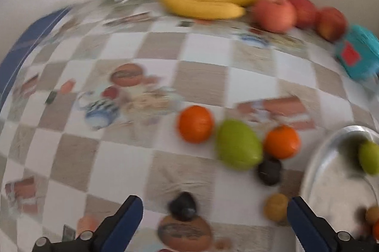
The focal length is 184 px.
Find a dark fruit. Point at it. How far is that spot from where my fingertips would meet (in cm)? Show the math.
Where the fingertips would meet: at (212, 191), depth ≈ 13.1 cm
Dark fruit: at (269, 171), depth ≈ 16.4 cm
Ahead = object depth − fingertip depth = 16.4 − 13.1 = 3.3 cm
Right of the fingertips ≈ 5.2 cm
Down from the fingertips ≈ -1.0 cm
Total distance = √(ahead² + right² + down²) = √(3.3² + 5.2² + (-1.0)²) = 6.2 cm
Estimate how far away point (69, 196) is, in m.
0.152
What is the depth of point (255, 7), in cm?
23.9
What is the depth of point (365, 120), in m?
0.222
